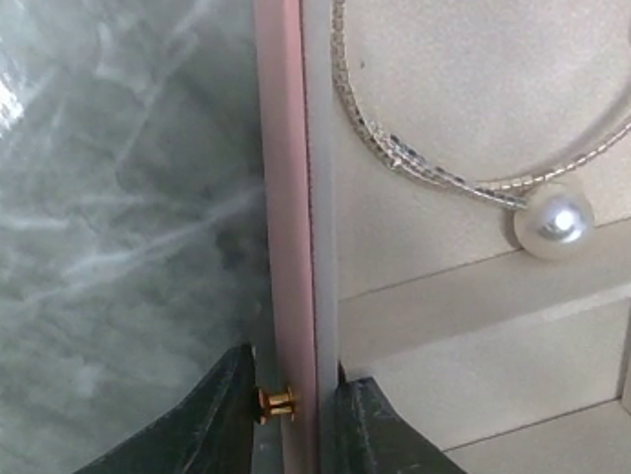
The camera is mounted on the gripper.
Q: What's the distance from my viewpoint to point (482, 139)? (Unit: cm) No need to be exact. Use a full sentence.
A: Point (482, 139) has a depth from the camera of 15 centimeters.
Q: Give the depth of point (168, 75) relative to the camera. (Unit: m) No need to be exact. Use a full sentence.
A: Point (168, 75) has a depth from the camera of 0.13 meters.
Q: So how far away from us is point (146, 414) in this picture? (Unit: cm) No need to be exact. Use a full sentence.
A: Looking through the camera, point (146, 414) is about 15 centimeters away.
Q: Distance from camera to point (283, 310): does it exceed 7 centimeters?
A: yes
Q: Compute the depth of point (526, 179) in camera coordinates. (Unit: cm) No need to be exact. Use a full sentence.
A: Point (526, 179) lies at roughly 15 centimeters from the camera.
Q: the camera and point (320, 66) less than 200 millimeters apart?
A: yes
